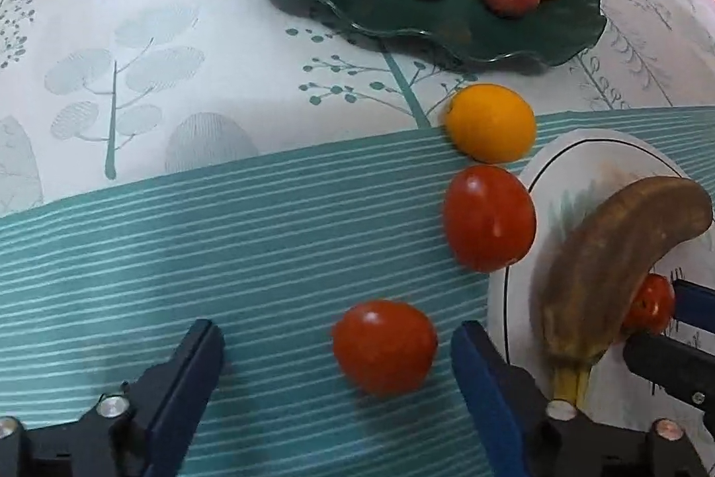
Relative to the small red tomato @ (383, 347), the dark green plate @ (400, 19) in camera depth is farther.
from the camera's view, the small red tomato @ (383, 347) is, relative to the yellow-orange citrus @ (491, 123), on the left.
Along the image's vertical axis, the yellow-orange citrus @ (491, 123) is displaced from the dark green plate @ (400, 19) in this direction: down.
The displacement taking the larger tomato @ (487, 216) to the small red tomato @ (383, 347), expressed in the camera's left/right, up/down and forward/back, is 0.03 meters to the left, 0.04 meters down and 0.02 meters back.
